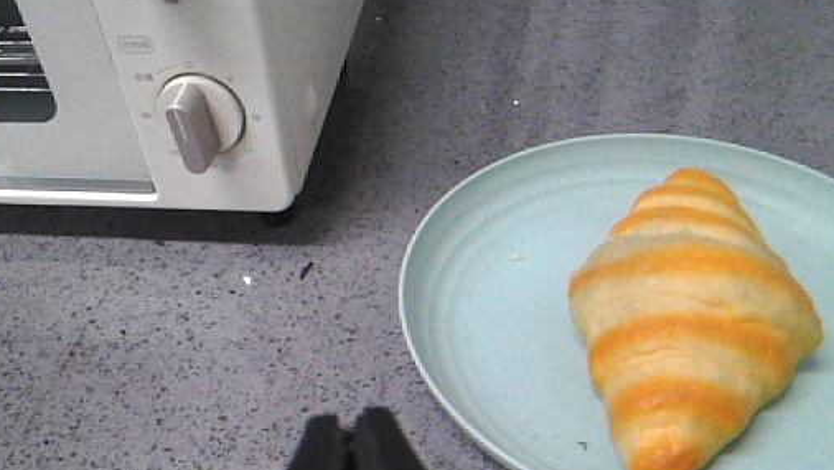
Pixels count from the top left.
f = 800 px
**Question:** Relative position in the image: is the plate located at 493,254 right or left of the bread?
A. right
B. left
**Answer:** B. left

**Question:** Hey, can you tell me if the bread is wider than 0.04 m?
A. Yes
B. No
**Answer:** A. Yes

